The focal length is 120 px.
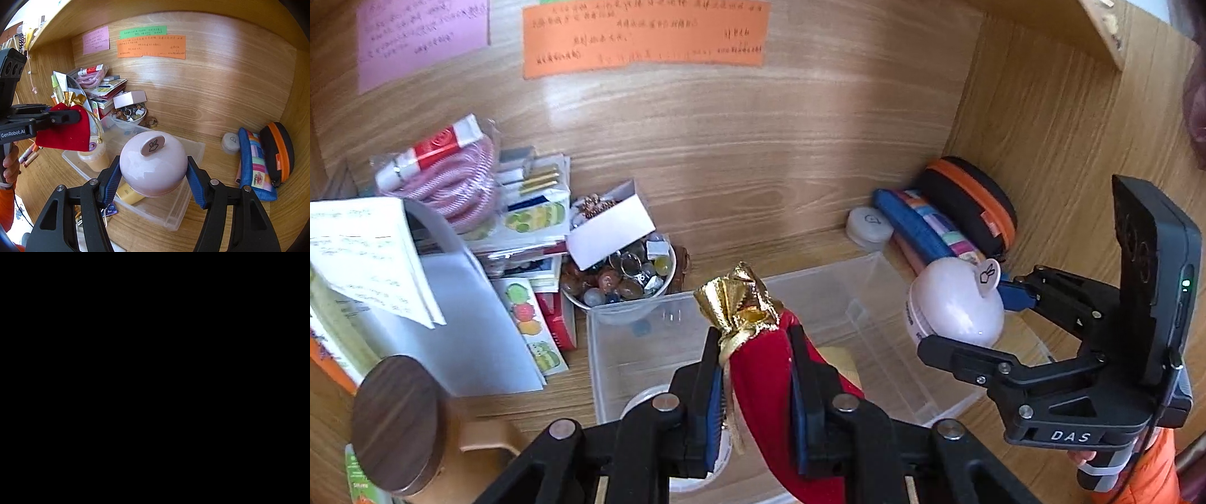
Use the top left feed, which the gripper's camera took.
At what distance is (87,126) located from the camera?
14.3cm

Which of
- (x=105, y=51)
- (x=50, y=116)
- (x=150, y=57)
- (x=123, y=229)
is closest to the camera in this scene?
(x=50, y=116)

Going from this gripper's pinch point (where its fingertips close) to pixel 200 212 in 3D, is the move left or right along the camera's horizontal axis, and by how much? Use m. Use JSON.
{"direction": "right", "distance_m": 0.091}

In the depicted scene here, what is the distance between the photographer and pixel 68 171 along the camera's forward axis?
0.249m

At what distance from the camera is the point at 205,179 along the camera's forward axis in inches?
2.98

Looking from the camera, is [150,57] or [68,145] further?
[150,57]

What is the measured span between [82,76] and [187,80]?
33.1cm

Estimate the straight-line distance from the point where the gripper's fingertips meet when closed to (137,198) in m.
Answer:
0.114

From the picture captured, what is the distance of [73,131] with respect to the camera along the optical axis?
0.433 ft

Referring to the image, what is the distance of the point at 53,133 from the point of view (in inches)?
4.41

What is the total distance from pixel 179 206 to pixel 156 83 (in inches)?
12.50

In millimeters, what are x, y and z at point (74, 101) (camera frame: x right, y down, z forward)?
(-112, -39, 140)

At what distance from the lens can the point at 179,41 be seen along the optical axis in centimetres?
23.2

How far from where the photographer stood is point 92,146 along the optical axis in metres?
0.237

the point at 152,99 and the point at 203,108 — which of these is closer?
the point at 203,108

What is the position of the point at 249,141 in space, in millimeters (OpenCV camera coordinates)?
(240, 32, 225)

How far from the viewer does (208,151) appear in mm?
300

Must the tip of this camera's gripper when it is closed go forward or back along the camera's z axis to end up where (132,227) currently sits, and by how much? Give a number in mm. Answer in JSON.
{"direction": "forward", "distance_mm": 32}

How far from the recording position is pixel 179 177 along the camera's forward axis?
8.8 centimetres

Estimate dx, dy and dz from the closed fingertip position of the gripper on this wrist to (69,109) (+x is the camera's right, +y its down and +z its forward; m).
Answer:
(-0.119, -0.064, 0.009)

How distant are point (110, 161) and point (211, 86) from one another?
0.322 metres

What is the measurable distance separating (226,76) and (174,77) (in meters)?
0.139

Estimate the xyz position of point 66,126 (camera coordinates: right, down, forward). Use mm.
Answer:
(-113, -4, 126)

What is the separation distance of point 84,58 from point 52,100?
217 mm

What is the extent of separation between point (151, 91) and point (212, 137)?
0.784ft

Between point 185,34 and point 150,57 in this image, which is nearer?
point 185,34

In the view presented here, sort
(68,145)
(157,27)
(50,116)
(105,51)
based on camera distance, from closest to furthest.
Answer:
(50,116) < (68,145) < (157,27) < (105,51)
